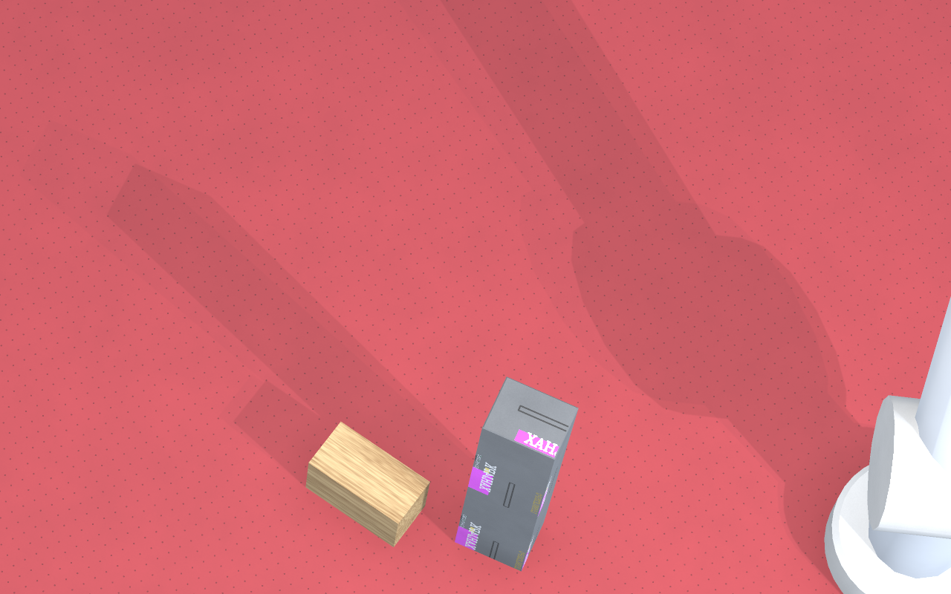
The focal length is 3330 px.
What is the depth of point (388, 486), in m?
2.178
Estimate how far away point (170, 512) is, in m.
2.204
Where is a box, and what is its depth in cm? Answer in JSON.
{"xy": [515, 473], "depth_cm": 207.1}
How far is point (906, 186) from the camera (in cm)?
235.6
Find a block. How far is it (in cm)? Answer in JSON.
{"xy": [367, 484], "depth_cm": 217.8}
